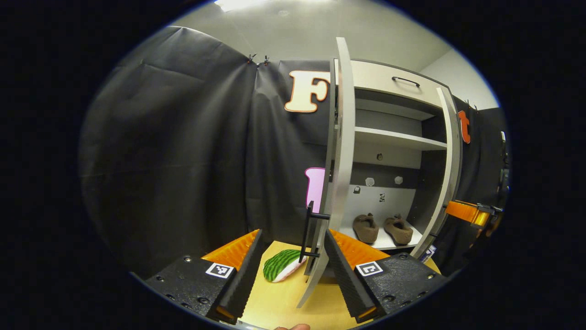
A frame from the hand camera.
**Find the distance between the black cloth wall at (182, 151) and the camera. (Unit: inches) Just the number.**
17.0

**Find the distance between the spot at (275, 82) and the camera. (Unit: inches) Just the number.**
31.2

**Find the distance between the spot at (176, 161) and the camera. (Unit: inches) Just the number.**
16.0

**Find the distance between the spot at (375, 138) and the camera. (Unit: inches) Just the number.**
20.0

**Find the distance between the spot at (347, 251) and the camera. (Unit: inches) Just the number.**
3.7

